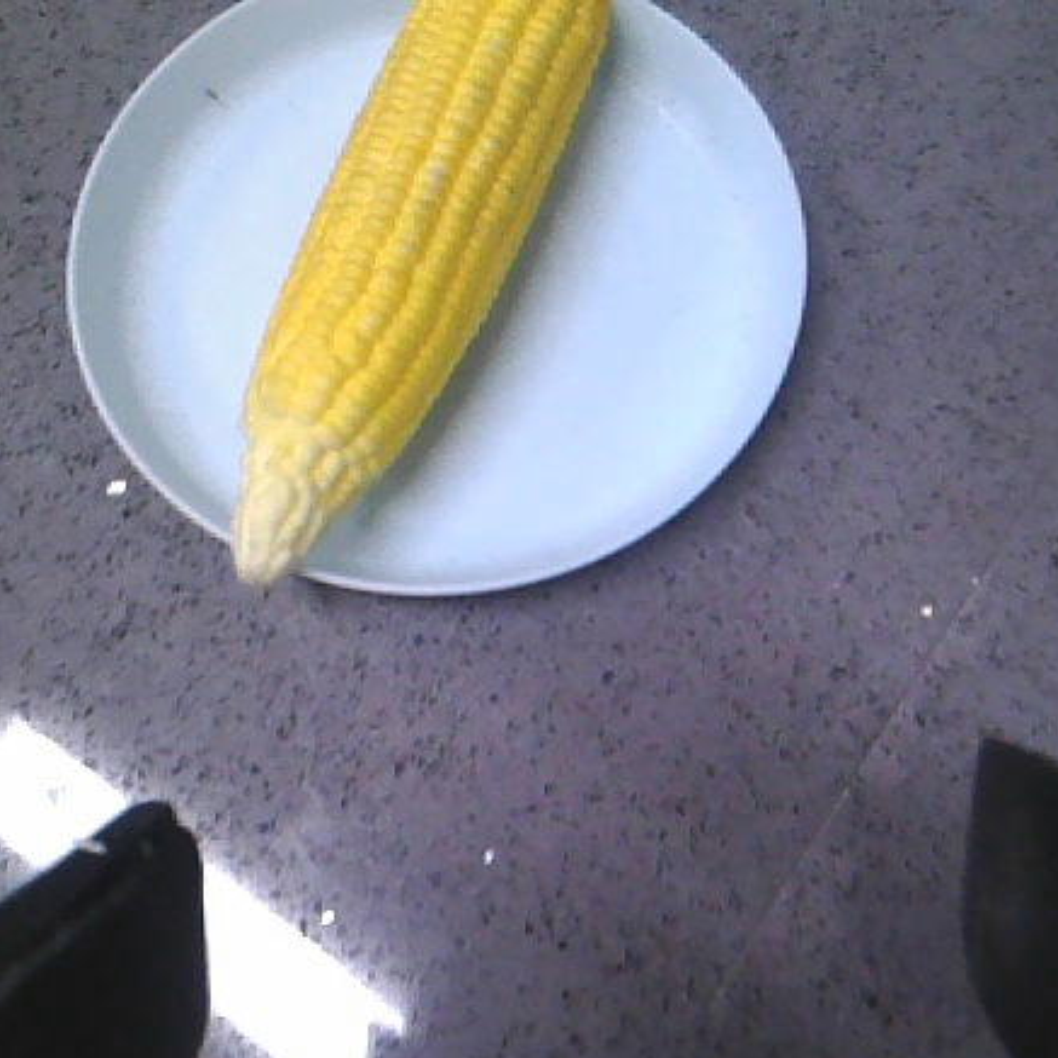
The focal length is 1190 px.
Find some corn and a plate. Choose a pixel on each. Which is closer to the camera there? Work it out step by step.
Corn: pixel (441, 180), depth ≈ 27.8 cm
Plate: pixel (623, 369), depth ≈ 31.5 cm
Comparison: 27.8 < 31.5
Closer: corn
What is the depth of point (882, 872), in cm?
27.9
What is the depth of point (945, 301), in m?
0.326
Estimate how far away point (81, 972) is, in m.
0.091
